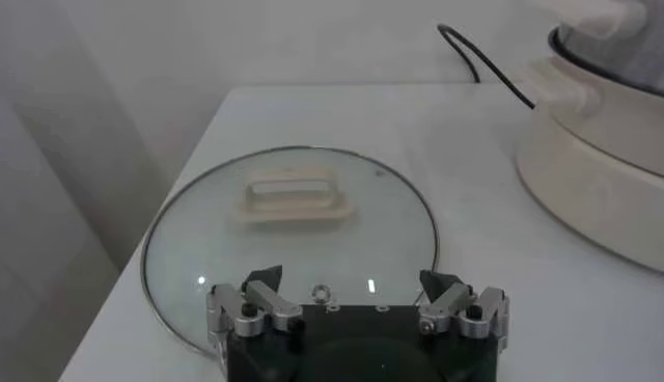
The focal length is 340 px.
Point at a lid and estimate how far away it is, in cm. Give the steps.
Position in the image: (312, 210)
Edges: (143, 275), (425, 205)
Size in pixels = √((425 - 143)² + (275 - 205)²) = 291 px
True size ≈ 27.9 cm
Depth = focal length × true size / size in pixels = 340 × 27.9 / 291 = 32.6 cm
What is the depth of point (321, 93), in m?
0.593
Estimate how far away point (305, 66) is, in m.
0.607
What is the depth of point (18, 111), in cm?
64.5
